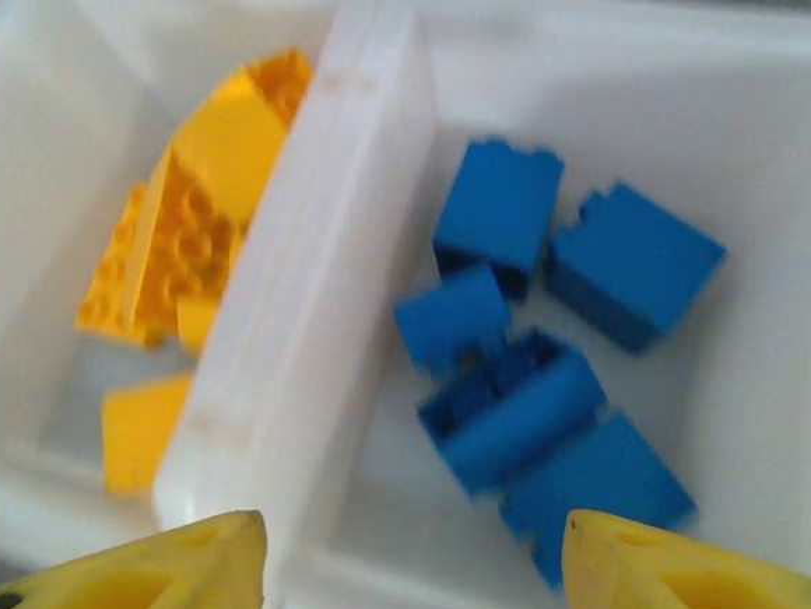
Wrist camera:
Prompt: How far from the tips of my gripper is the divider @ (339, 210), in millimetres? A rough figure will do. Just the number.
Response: 73

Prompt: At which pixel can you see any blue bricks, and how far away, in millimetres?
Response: (548, 378), 146 millimeters

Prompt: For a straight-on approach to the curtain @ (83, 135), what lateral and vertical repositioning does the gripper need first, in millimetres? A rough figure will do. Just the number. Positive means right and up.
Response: No curtain visible

